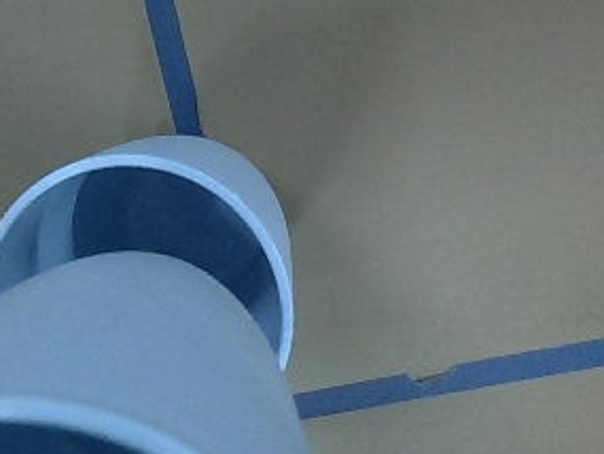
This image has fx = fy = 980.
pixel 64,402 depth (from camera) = 122 mm.
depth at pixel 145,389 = 132 mm.
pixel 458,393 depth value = 343 mm.
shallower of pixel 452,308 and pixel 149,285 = Pixel 149,285.
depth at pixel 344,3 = 314 mm.
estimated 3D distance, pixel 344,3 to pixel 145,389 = 208 mm.
